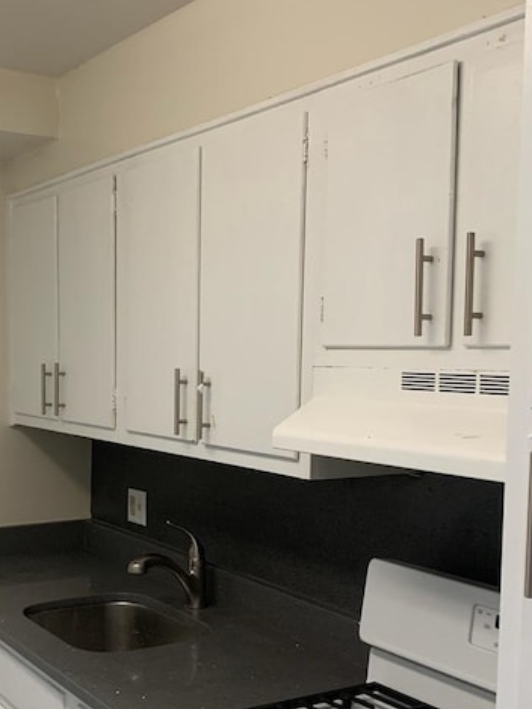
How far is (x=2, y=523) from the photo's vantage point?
3.27 metres

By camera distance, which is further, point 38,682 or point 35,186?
point 35,186

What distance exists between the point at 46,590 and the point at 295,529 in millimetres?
843

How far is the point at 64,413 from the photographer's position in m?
2.88

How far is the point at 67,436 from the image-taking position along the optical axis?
135 inches

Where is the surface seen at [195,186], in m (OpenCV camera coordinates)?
(-0.16, -0.37, 2.26)

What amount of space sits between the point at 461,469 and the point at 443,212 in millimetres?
458

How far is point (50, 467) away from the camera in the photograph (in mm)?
3365

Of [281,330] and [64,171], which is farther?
[64,171]

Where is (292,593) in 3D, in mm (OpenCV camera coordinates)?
(67, 596, 2438)

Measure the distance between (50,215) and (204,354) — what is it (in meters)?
0.97

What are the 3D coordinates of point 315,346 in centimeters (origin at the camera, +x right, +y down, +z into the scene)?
(9, -1, 190)

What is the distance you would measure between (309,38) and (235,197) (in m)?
0.34

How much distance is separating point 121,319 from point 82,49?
76 centimetres

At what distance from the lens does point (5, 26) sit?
8.41ft

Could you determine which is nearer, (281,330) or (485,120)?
(485,120)

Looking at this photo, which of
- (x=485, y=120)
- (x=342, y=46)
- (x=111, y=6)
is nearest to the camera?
(x=485, y=120)

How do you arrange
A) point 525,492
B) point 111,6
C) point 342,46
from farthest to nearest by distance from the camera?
point 111,6, point 342,46, point 525,492

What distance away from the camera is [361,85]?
181 cm

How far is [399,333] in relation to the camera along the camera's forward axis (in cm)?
170

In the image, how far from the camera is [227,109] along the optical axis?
2281 mm

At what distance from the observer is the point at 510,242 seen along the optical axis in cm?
153

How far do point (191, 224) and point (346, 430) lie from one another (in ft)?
2.60
